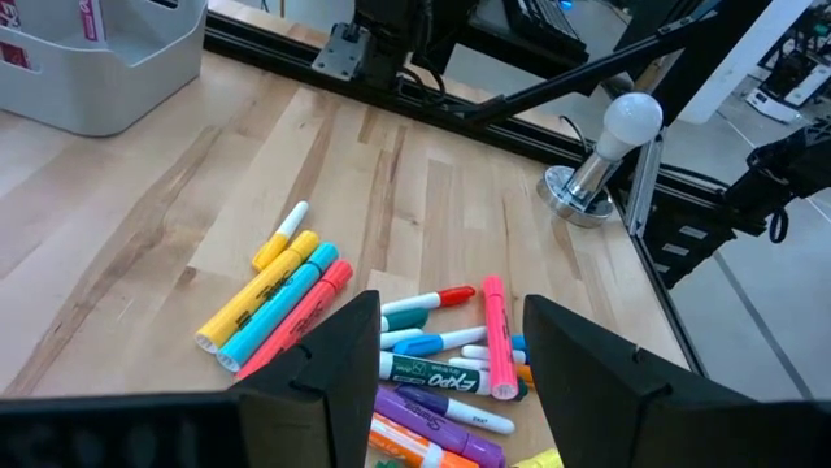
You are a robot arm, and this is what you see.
<question>Suppose the red cap located at column 455, row 297 stays put and the red marker located at column 301, row 320 gets nudged away from it. Seen from the camera, does the red marker located at column 301, row 320 slide right or left?</question>
<answer>left</answer>
<question>Nudging the teal marker located at column 243, row 343 so it sits further from the image's vertical centre line means moving it which way, left or right?</question>
<answer>left</answer>
<question>After spinning the image half a turn, is the teal marker located at column 243, row 343 on the left-hand side?</question>
<answer>no</answer>
<question>Told to pick the object farther left in the photo, which should the robot choose: the red marker located at column 301, row 320 or the red cap located at column 455, row 297?</question>
<answer>the red marker</answer>
